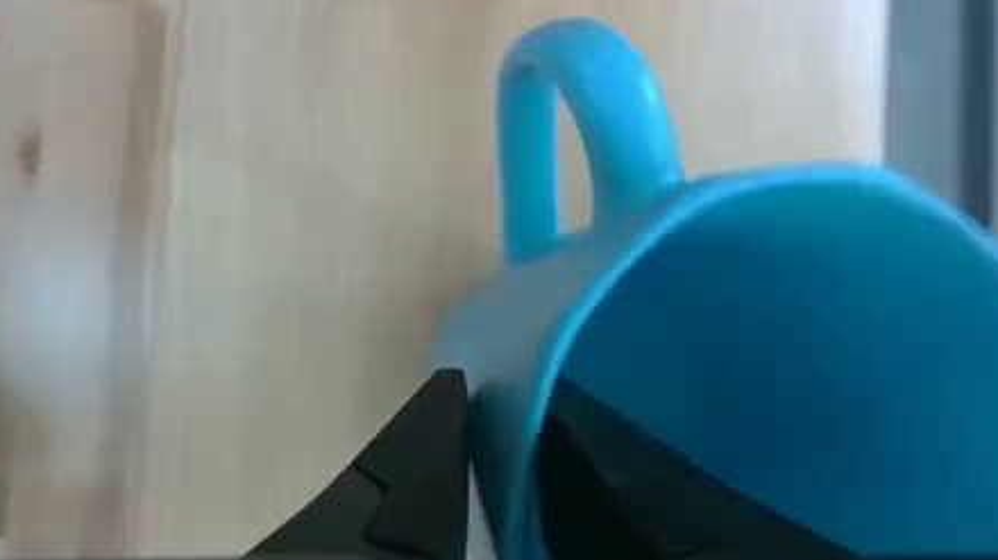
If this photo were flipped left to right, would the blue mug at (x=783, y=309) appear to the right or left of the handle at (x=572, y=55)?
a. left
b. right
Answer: a
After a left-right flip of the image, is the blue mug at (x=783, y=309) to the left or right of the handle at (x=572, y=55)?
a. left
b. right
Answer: a
